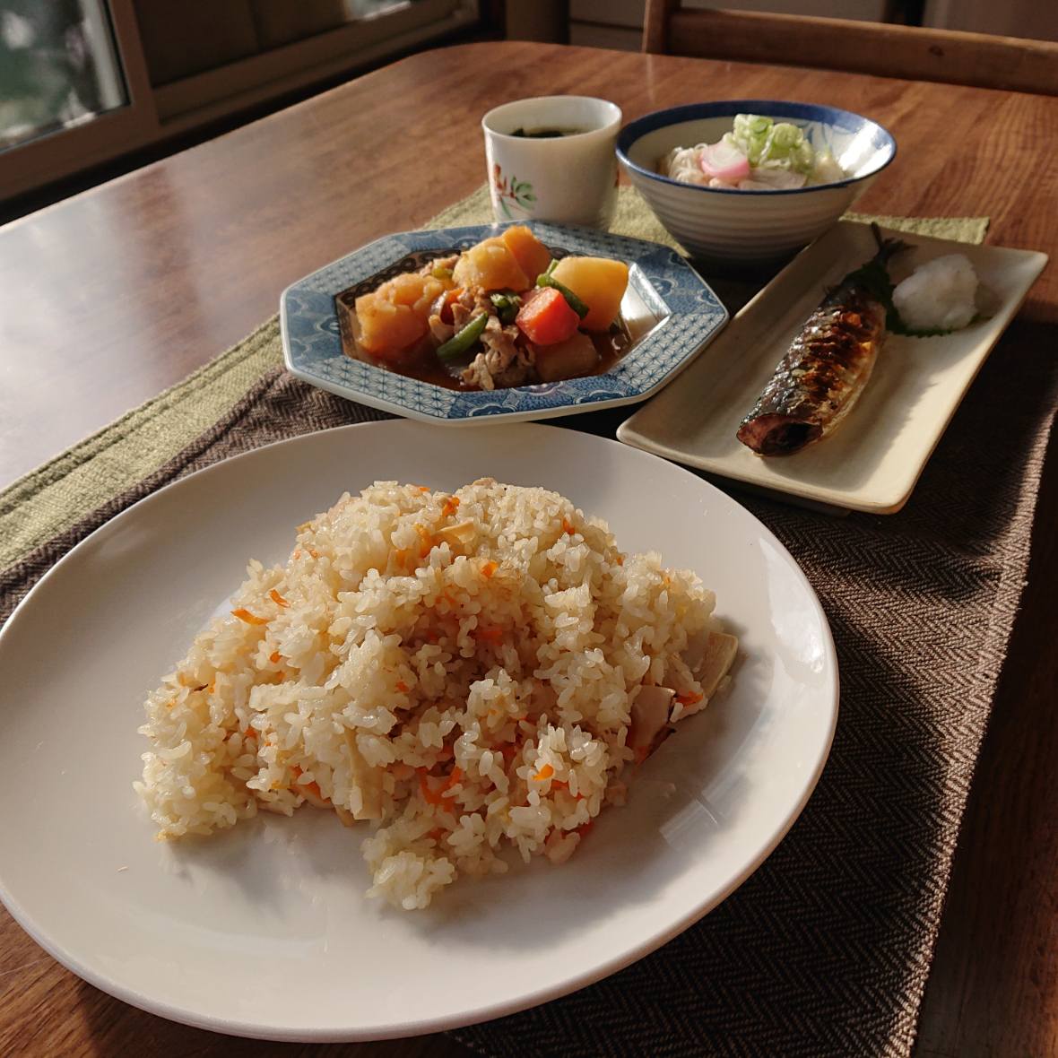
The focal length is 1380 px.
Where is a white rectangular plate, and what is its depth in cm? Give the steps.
Pixel: (883, 405)
Opposite edges: (627, 444), (1045, 263)
Size in pixels = sqrt((1045 - 627)**2 + (444 - 263)**2) = 456 px
Physical size ~ 20.3 cm
Depth = focal length * physical size / size in pixels = 1380 * 20.3 / 456 = 61.4 cm
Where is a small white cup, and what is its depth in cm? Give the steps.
Pixel: (553, 160)
Opposite edges: (485, 145), (616, 174)
Size in pixels = sqrt((616 - 485)**2 + (174 - 145)**2) = 134 px
Physical size ~ 7.1 cm
Depth = focal length * physical size / size in pixels = 1380 * 7.1 / 134 = 73.1 cm
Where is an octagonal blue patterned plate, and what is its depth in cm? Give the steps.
Pixel: (635, 377)
Opposite edges: (282, 335), (727, 316)
Size in pixels = sqrt((727 - 282)**2 + (335 - 316)**2) = 445 px
Physical size ~ 20.2 cm
Depth = focal length * physical size / size in pixels = 1380 * 20.2 / 445 = 62.6 cm
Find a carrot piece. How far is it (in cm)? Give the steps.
Pixel: (547, 317)
Opposite edges: (519, 311), (579, 326)
Size in pixels = sqrt((579 - 519)**2 + (326 - 311)**2) = 62 px
Physical size ~ 2.8 cm
Depth = focal length * physical size / size in pixels = 1380 * 2.8 / 62 = 62.3 cm
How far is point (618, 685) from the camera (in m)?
0.461
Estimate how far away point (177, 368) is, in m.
0.666
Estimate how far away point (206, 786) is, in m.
0.447
